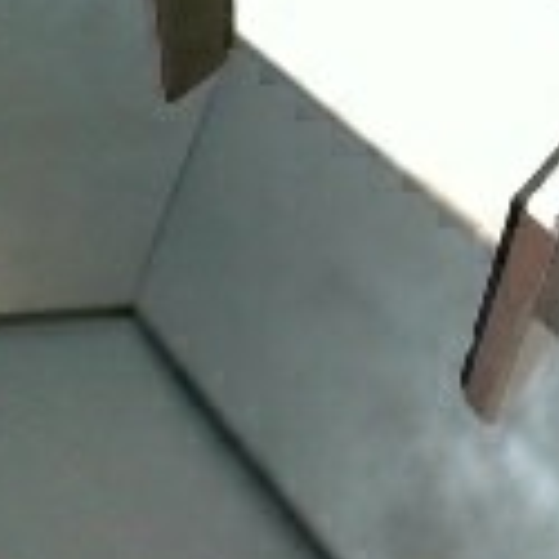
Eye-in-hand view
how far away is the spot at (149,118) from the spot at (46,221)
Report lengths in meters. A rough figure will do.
0.12 m
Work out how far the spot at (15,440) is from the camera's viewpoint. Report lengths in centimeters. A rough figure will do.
37 cm
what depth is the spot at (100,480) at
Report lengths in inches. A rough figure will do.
15 in
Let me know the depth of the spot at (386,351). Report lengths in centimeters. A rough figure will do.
46 cm
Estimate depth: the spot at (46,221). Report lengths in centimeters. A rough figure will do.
47 cm
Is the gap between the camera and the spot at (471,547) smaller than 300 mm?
No
